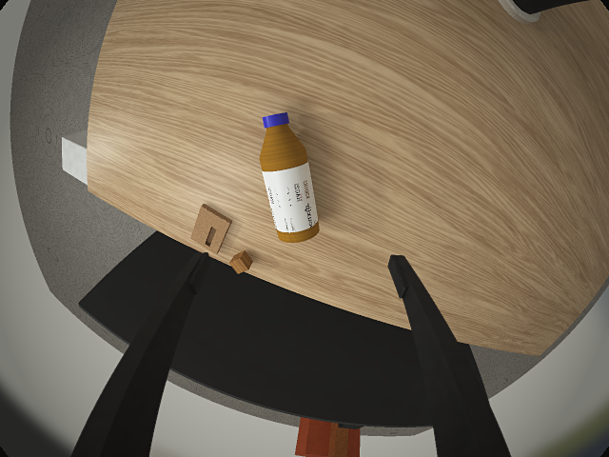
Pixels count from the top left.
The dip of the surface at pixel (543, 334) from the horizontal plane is 0°.
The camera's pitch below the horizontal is 62°.
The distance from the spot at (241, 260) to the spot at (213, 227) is 0.07 m.
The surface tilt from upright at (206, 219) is 90°.
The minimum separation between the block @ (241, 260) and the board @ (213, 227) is 0.03 m.
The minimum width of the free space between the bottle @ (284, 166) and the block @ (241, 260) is 0.08 m.
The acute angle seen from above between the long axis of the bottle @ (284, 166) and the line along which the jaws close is 80°.
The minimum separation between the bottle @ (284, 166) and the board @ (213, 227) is 0.08 m.
